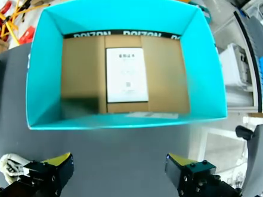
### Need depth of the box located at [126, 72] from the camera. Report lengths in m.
0.344 m

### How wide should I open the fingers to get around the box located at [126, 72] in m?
0.109 m

